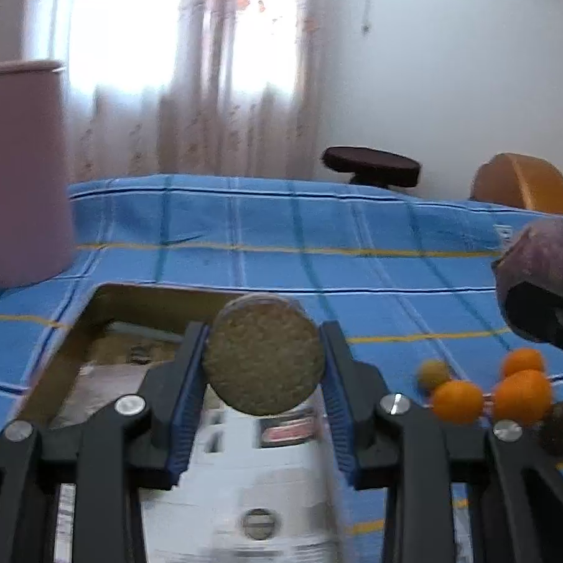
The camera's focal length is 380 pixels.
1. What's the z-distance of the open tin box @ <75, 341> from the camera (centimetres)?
About 21.5 cm.
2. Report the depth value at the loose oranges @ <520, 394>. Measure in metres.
About 0.186 m.
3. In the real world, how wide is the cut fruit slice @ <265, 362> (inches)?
About 1.3 in.
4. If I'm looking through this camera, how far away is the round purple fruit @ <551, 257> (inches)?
About 4.1 in.
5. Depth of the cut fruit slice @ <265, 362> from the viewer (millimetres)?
About 100 mm.
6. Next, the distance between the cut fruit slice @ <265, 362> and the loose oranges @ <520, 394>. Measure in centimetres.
About 19.5 cm.
